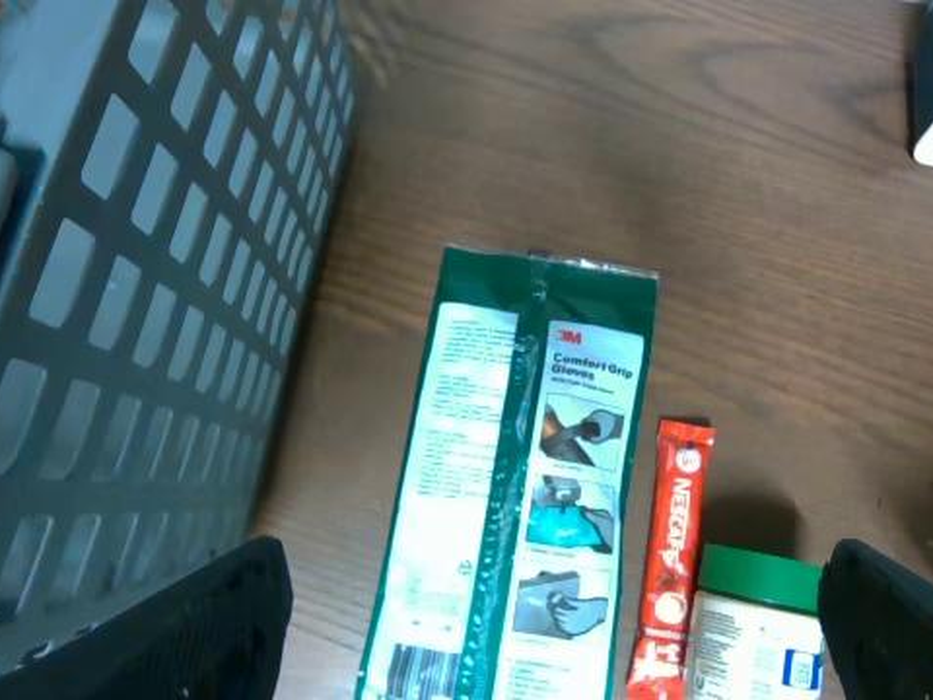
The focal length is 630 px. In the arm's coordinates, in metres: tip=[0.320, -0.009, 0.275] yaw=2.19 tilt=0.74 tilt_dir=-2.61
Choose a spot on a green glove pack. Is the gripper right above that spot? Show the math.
Green glove pack: at (529, 467)
Going straight down, the gripper lands at: (509, 543)
Error right in the image ≈ 0.011 m
Error up in the image ≈ 0.043 m
Image right, in the arm's axes = (cos(yaw), sin(yaw)) = (cos(2.19), sin(2.19)) = (-0.580, 0.814)
Image up, in the arm's axes = (-sin(yaw), cos(yaw)) = (-0.814, -0.580)
Move = error right · image right + error up · image up = 0.011 · (-0.580, 0.814) + 0.043 · (-0.814, -0.580) = (-0.041, -0.016) m
Target = tip + move = (0.320, -0.009) + (-0.041, -0.016) = (0.279, -0.025) m
Length of the move = √((-0.041)² + (-0.016)²) = 0.044 m
Lined up (within 0.02 m)? 0.044 ≥ 0.02, so no
